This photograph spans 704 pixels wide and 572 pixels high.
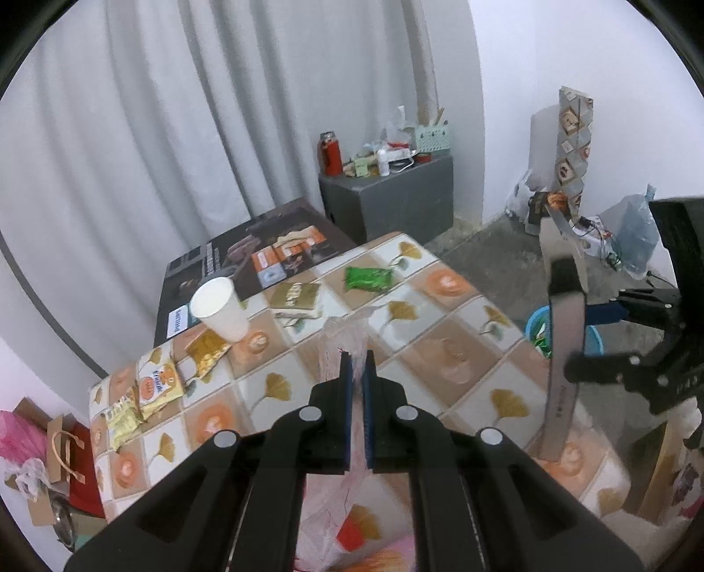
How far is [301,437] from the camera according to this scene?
0.066m

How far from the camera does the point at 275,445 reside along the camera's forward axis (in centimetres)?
6.0

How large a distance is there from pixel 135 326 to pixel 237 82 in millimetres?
968

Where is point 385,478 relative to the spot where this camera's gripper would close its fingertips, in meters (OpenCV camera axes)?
(0.032, 0.143, 0.090)

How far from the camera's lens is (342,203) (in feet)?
3.343

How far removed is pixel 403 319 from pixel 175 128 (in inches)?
33.70

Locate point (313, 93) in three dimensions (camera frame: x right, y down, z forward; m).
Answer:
(-0.154, -0.801, 0.845)

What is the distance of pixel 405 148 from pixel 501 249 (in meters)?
0.635

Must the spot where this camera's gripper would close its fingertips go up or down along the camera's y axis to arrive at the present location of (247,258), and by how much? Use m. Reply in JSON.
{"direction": "up", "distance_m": 0.132}

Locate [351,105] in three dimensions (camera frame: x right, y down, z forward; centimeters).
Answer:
(-0.5, -83.5, 97.3)

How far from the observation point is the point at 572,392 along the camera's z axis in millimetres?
125

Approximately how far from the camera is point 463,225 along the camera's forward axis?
130.5 centimetres

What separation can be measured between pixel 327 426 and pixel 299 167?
1.064 m

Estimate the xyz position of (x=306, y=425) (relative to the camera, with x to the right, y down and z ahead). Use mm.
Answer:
(-13, 36, 69)

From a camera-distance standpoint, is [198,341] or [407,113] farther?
[407,113]

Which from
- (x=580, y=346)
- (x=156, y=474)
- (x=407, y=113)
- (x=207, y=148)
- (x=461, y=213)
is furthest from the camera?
(x=461, y=213)

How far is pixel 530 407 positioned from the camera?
0.232 meters

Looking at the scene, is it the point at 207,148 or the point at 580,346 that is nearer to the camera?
the point at 580,346

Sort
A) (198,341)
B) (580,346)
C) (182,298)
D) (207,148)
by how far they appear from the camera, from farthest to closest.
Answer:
(207,148)
(182,298)
(198,341)
(580,346)

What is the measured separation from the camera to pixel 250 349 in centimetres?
37.6

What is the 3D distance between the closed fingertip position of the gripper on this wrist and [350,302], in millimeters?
276

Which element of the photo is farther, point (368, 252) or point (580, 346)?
point (368, 252)

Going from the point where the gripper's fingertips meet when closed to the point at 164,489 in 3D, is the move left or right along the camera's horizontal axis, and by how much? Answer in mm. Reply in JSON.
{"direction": "left", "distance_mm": 44}

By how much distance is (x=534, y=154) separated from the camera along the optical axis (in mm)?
1197

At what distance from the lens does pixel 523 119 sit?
1.034 meters

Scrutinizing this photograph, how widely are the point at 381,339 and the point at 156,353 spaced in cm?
40.7

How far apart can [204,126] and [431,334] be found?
0.867 meters
